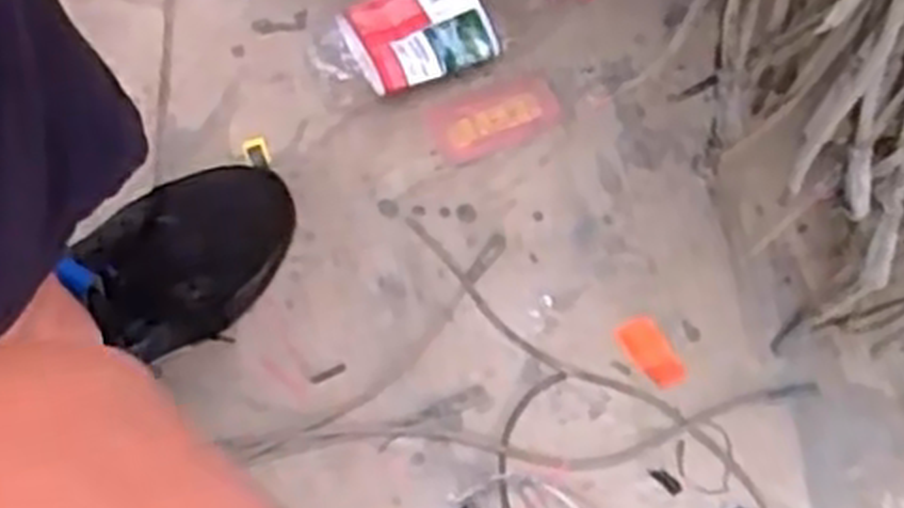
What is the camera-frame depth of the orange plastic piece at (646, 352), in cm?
74.5
